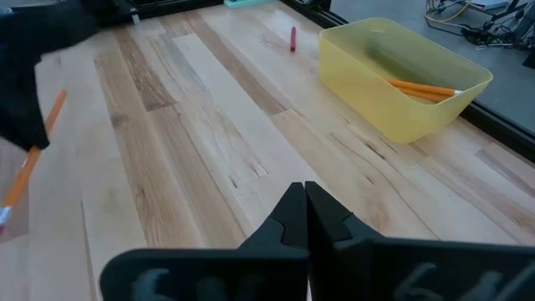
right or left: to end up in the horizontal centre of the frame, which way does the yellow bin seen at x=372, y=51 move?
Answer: Left.
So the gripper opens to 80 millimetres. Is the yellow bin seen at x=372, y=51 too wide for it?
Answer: Yes.
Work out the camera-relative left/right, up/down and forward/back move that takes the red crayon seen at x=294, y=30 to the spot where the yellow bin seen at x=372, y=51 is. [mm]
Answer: 120 millimetres right, 65 millimetres down and 71 millimetres back.
